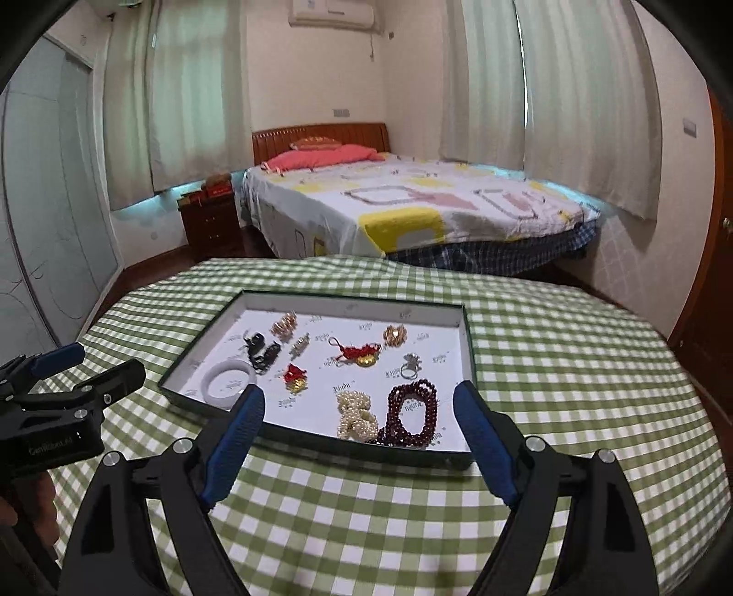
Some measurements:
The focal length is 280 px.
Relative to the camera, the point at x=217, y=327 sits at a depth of 36 centimeters.
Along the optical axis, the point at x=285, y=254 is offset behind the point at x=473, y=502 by 104 centimeters.
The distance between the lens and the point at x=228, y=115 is 170 centimeters.
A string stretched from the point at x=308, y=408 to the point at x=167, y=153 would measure 242 centimeters.
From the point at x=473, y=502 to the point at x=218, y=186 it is 232 centimeters.
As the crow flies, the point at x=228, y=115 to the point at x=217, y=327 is 230 centimeters.
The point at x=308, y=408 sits 27 centimeters from the camera.
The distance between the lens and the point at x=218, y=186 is 182 centimeters.
